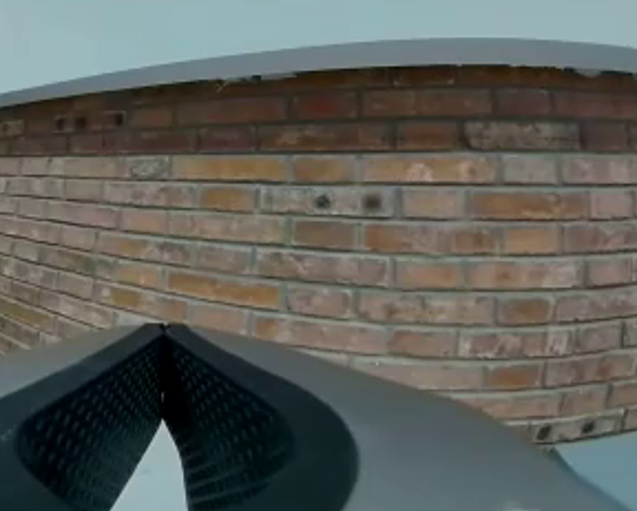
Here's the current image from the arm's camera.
Operator: depth from camera for the surface at (220, 255)
Robot: 610 mm
Operator: please estimate depth for the surface at (204, 286)
Robot: 618 mm
Operator: Give me the range from the camera to the surface at (160, 74).
Robot: 474 mm
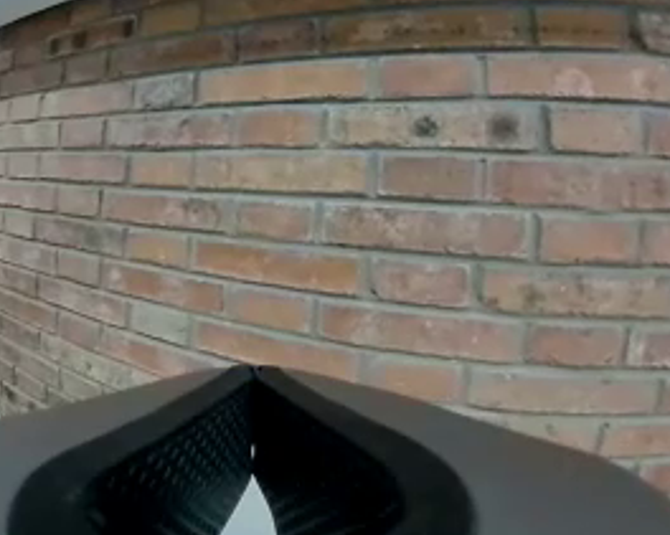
Operator: depth from camera for the surface at (85, 148)
Robot: 508 mm
Operator: please estimate depth for the surface at (267, 84)
Robot: 426 mm
Operator: Give me the range from the camera to the surface at (24, 51).
Robot: 504 mm
